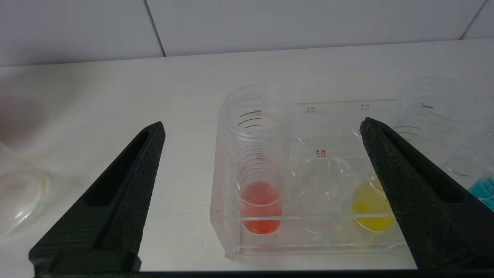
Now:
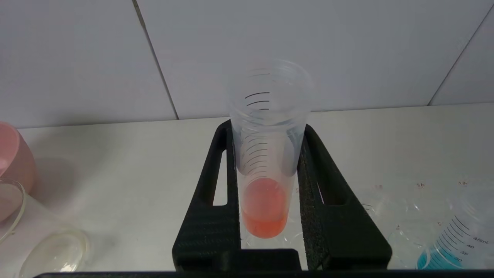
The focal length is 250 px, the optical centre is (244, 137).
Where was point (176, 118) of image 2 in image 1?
[163, 55]
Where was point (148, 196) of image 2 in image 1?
[124, 134]
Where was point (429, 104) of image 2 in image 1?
[461, 37]
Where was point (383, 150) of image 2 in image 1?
[406, 85]
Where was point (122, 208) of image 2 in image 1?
[93, 147]
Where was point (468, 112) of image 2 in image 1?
out of view
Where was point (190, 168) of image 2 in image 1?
[175, 106]
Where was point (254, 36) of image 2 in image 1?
out of view
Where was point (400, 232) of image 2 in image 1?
hidden
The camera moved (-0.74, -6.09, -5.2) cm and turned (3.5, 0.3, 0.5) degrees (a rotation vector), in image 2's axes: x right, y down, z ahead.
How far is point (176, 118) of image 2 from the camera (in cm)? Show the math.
In image 1: (163, 55)
Lens distortion: small
With the camera's turn undone = (163, 55) rotated by (-3.5, -0.3, -0.5) degrees = (162, 72)
Parallax in y = 72 − 118 = -46 px
Pixels from centre = 72 − 137 = -65 px
Depth = (focal length × move down − pixels from centre × move ahead) ÷ parallax = (250 × (-6.09) − (-65) × (-5.2)) ÷ (-46) = (-1522.5 − 338) ÷ (-46) = -1860.5 ÷ (-46) = 40.4 cm
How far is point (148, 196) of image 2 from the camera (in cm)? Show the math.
In image 1: (124, 134)
Lens distortion: small
With the camera's turn undone = (124, 134) rotated by (-3.5, -0.3, -0.5) degrees = (122, 150)
Parallax in y = 150 − 196 = -46 px
Pixels from centre = 150 − 137 = 13 px
Depth = (focal length × move down − pixels from centre × move ahead) ÷ parallax = (250 × (-6.09) − 13 × (-5.2)) ÷ (-46) = (-1522.5 − (-67.6)) ÷ (-46) = -1454.9 ÷ (-46) = 31.6 cm
